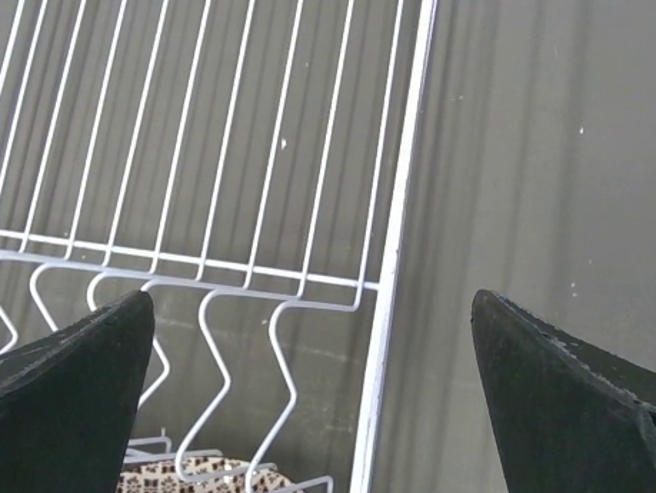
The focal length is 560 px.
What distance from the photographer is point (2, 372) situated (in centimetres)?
9.0

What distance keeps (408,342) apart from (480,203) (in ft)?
0.282

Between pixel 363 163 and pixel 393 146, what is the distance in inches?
0.78

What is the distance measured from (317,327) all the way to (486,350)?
0.189 metres

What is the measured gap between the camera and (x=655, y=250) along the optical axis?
0.940 feet

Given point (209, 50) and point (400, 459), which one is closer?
point (400, 459)

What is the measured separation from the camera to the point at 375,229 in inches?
12.59

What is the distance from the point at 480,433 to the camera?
0.294 meters

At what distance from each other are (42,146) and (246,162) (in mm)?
150

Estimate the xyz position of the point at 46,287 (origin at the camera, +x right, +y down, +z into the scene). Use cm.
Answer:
(-18.2, 2.7, 36.1)

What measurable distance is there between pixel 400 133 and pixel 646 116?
0.131 m

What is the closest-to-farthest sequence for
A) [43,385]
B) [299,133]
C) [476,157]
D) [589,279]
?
1. [43,385]
2. [589,279]
3. [476,157]
4. [299,133]

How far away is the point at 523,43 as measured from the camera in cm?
31.5

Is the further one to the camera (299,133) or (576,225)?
(299,133)

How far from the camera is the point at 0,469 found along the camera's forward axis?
7.8 cm

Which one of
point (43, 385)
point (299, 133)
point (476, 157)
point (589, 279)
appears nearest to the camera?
point (43, 385)

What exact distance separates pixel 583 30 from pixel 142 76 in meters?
0.274

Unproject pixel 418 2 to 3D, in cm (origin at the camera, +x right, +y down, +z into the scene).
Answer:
(5.4, -14.8, 33.2)

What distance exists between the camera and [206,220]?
343mm

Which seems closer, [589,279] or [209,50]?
[589,279]

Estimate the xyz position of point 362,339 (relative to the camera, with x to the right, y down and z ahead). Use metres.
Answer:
(0.019, 0.051, 0.313)

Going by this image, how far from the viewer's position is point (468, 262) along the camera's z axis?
30.6 cm

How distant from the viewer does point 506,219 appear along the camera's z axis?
305 millimetres
